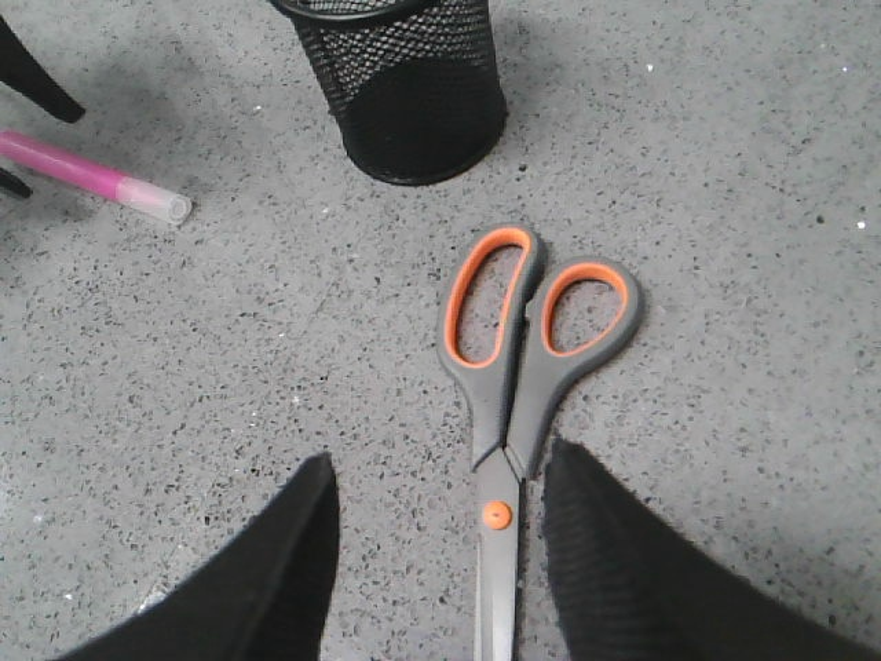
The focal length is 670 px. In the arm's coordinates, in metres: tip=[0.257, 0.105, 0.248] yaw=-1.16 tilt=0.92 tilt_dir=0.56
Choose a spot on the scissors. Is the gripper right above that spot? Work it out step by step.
Scissors: at (512, 373)
Where the gripper would land: (526, 610)
Gap right in the image ~ 0.004 m
Gap up in the image ~ 0.081 m
Image right, in the arm's axes = (cos(yaw), sin(yaw)) = (cos(-1.16), sin(-1.16)) = (0.399, -0.917)
Image up, in the arm's axes = (-sin(yaw), cos(yaw)) = (0.917, 0.399)
Move = gap right * image right + gap up * image up = 0.004 * (0.399, -0.917) + 0.081 * (0.917, 0.399) = (0.076, 0.029) m
Goal = tip + move = (0.257, 0.105) + (0.076, 0.029) = (0.333, 0.134) m
Length of the move = sqrt(0.076**2 + 0.029**2) = 0.081 m
Lined up (within 0.02 m)? 0.081 >= 0.02, so no
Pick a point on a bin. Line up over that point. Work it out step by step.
Bin: at (401, 83)
Where the gripper would land: (526, 610)
Gap right in the image ~ -0.026 m
Gap up in the image ~ 0.190 m
Image right, in the arm's axes = (cos(yaw), sin(yaw)) = (cos(-1.16), sin(-1.16)) = (0.399, -0.917)
Image up, in the arm's axes = (-sin(yaw), cos(yaw)) = (0.917, 0.399)
Move = gap right * image right + gap up * image up = -0.026 * (0.399, -0.917) + 0.190 * (0.917, 0.399) = (0.164, 0.100) m
Goal = tip + move = (0.257, 0.105) + (0.164, 0.100) = (0.421, 0.205) m
Length of the move = sqrt(0.164**2 + 0.100**2) = 0.192 m
Lined up already (within 0.02 m)? 0.192 >= 0.02, so no
